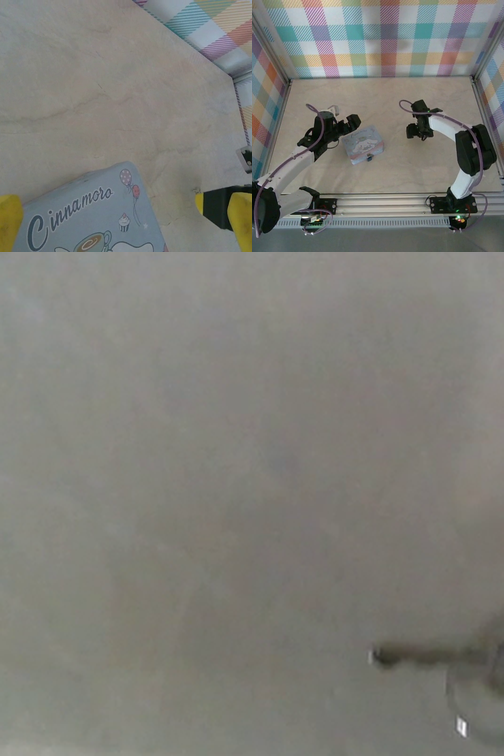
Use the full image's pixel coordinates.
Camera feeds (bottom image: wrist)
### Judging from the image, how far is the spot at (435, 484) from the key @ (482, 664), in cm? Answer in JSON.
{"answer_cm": 3.0}

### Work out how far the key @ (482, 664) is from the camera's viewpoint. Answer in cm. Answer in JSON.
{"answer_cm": 11.3}

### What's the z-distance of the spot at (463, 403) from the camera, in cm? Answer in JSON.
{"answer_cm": 10.7}

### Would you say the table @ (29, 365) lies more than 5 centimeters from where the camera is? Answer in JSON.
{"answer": true}

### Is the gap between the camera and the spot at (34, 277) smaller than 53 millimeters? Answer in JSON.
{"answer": false}

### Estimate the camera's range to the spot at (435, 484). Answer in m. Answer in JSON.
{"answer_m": 0.109}

